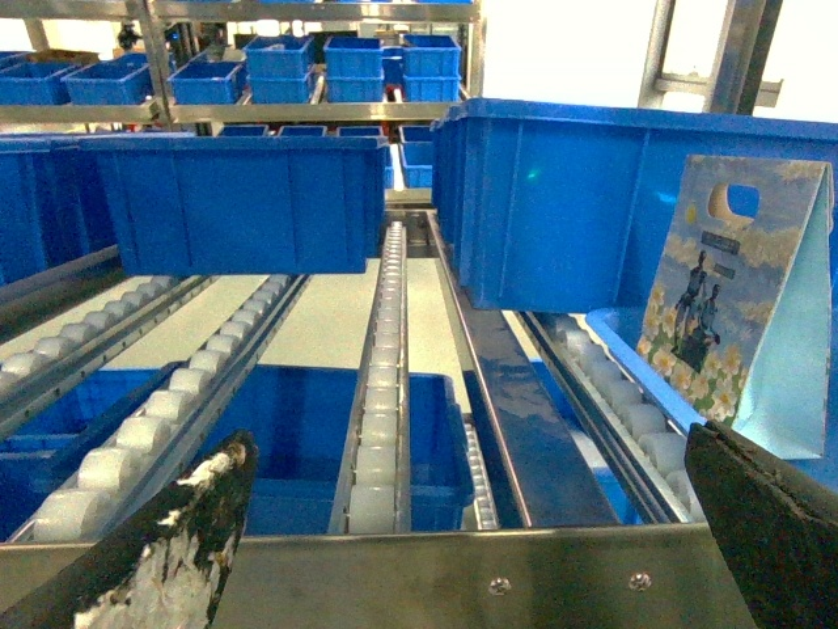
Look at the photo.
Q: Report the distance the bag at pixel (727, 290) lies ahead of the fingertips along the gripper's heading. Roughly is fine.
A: About 18 cm.
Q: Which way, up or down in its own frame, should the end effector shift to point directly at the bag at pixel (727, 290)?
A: Down.
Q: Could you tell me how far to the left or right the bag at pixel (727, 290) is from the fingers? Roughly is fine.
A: 15 cm right.
